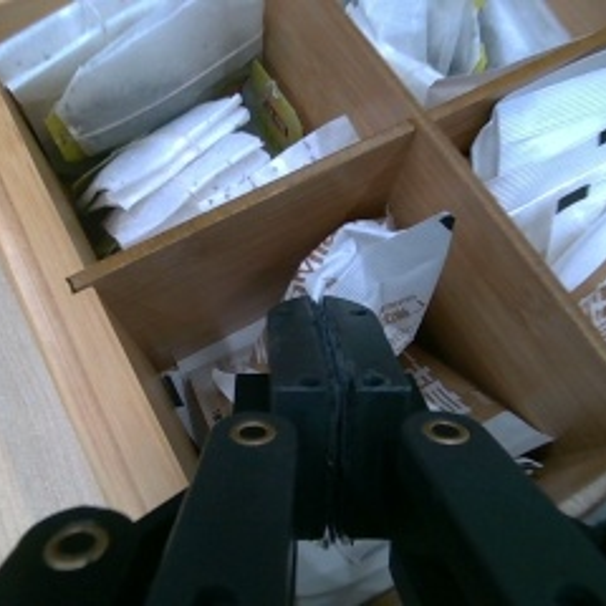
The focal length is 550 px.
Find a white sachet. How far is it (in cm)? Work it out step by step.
Location: (597, 104)
Edges: (562, 82), (581, 142)
Apparent span = √((581 - 562)² + (142 - 82)²) = 63 px
Real span ≈ 1.3 cm
Distance from the camera = focal length · real span / apparent span = 550 · 1.3 / 63 = 11.3 cm
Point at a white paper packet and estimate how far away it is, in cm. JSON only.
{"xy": [185, 49], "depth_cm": 12.8}
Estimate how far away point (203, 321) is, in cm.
13.0
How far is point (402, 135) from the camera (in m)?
0.105
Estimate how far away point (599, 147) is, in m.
0.116
